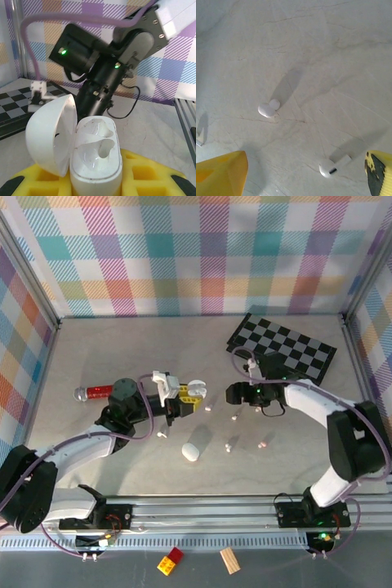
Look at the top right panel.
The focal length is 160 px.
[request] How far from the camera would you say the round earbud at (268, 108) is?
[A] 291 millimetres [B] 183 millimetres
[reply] B
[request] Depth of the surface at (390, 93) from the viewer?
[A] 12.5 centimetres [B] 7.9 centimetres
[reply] A
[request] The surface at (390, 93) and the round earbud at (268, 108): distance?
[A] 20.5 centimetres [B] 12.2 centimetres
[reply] B
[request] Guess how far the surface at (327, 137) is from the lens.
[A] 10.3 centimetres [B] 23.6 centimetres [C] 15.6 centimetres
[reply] C
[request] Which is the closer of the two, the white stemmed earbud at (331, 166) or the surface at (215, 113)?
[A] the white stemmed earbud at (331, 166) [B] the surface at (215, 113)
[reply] A
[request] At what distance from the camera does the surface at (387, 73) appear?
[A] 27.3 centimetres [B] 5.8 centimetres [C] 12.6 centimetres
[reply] C
